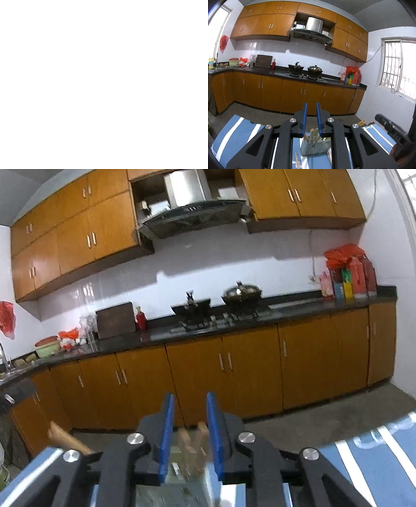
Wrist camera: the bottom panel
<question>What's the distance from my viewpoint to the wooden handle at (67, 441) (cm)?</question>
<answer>19.0</answer>
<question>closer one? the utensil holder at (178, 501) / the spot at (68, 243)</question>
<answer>utensil holder at (178, 501)</answer>
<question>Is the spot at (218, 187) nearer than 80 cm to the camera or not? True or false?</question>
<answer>false</answer>
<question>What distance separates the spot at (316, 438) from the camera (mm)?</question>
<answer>1152</answer>
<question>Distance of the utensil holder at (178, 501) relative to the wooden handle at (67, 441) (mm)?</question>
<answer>181</answer>
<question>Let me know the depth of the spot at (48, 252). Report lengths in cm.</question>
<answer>146.3</answer>
